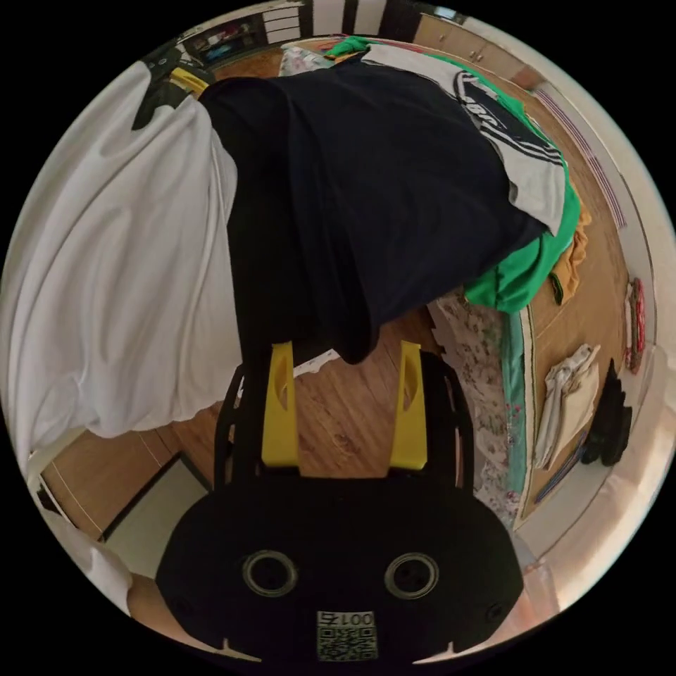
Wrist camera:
the spot at pixel column 184, row 314 observed depth:
11.5 cm
the spot at pixel column 487, row 344 / the spot at pixel column 362, row 401 distance:
55.2 cm
the spot at pixel column 362, row 401 z-depth:
80.9 cm
nearer to lens (the spot at pixel column 377, row 464 / the spot at pixel column 448, row 332):
the spot at pixel column 448, row 332
the spot at pixel column 480, row 361 behind the spot at pixel column 289, row 444 (depth):
35.9 cm
